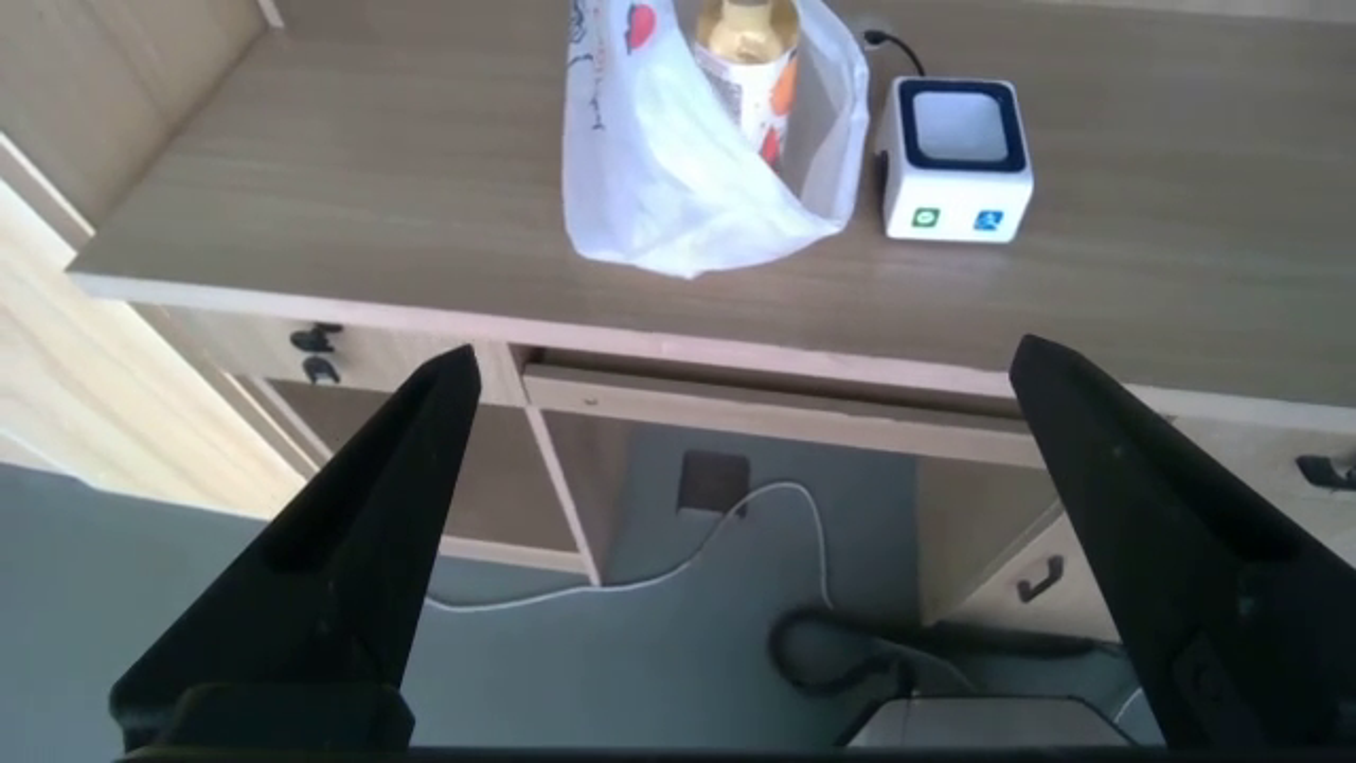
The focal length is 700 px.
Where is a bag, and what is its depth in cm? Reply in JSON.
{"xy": [685, 210], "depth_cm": 43.4}
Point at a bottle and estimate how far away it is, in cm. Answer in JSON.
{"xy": [727, 34], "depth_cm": 43.4}
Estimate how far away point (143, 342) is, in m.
0.675
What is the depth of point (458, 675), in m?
1.046
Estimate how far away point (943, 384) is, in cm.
48.0
